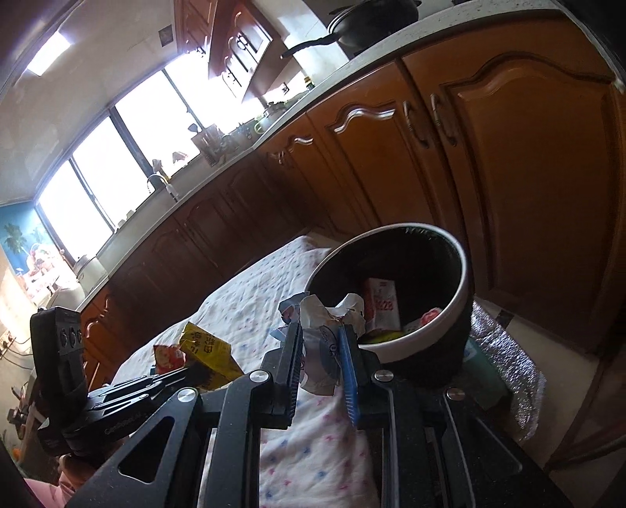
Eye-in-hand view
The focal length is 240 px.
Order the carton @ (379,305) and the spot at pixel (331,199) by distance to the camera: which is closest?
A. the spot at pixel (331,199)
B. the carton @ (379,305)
B
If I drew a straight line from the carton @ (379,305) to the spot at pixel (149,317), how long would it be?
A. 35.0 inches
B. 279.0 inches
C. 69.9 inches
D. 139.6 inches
C
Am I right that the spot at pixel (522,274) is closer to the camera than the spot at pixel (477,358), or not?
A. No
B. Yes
A
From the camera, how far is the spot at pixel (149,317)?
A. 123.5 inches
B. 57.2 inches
B
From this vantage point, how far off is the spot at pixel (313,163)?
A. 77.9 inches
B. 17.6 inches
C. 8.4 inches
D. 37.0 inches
D
